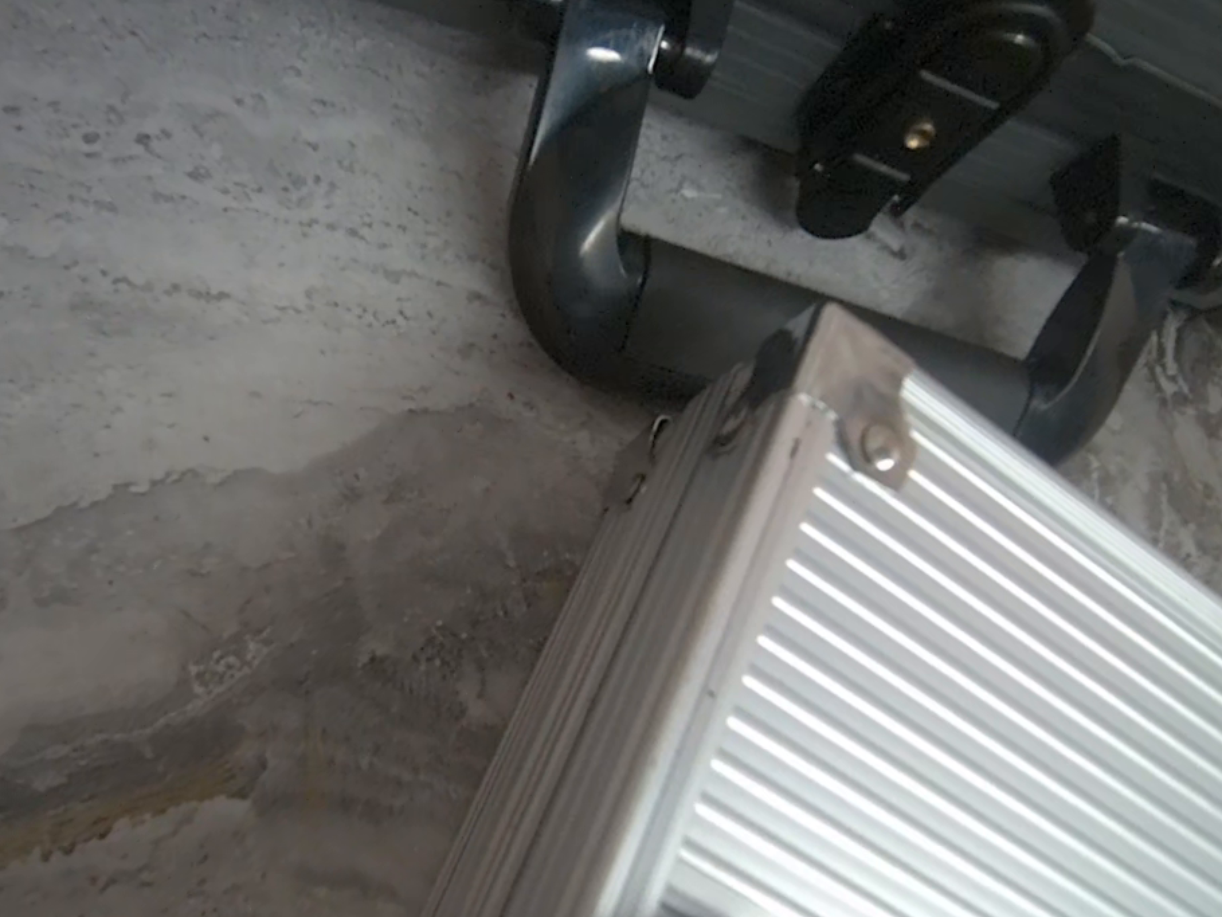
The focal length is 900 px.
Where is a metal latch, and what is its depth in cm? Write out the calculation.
Pixel: (943, 63)
Edges: (870, 20), (980, 140)
Size in the image = √((980 - 870)² + (140 - 20)²) = 163 px
Physical size ≈ 2.9 cm
Distance from the camera = focal length × physical size / size in the image = 900 × 2.9 / 163 = 16.0 cm
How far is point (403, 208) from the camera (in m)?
0.170
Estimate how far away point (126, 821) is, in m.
0.133
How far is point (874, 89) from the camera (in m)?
0.160
